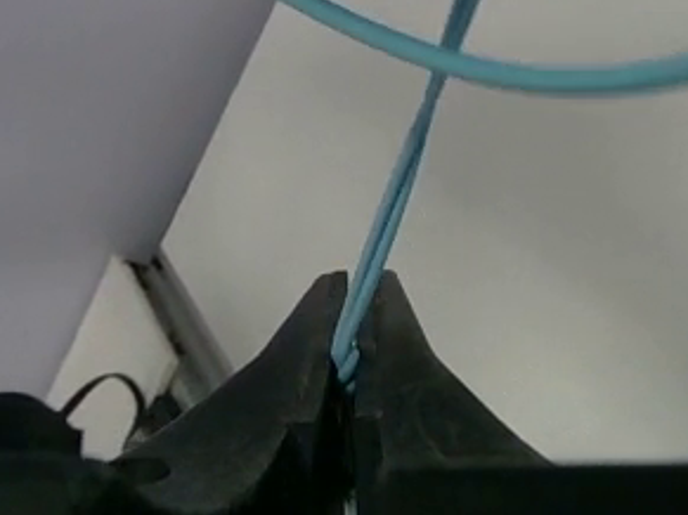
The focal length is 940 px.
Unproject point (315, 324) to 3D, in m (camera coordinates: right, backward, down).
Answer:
(-0.003, -0.118, 0.008)

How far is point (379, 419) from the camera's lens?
8.8cm

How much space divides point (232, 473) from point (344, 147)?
44.6cm

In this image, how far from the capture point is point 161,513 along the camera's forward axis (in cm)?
4.2

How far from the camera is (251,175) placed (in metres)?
0.604

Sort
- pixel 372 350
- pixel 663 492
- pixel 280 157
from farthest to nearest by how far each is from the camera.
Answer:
pixel 280 157
pixel 372 350
pixel 663 492

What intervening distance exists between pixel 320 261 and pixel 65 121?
302 mm

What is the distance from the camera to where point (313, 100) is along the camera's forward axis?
0.561m

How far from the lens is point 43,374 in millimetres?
788

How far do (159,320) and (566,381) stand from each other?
37.5 cm

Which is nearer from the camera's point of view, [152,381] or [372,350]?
[372,350]

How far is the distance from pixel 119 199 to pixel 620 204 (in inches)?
19.55

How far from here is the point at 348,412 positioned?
9.3 cm

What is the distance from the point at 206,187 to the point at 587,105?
1.155 ft

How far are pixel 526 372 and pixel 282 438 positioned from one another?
0.279 metres

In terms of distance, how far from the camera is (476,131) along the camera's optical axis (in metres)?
0.418

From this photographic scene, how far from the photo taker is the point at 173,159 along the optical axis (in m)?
0.749

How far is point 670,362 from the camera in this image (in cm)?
29.9

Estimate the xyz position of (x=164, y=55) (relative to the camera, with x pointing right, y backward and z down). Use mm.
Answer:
(-137, -713, -155)

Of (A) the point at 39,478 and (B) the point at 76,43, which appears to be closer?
(A) the point at 39,478

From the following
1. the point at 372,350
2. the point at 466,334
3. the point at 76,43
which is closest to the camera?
the point at 372,350

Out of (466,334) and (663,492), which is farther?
(466,334)

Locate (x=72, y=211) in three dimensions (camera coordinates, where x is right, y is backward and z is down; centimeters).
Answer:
(-21.1, -73.6, -3.7)
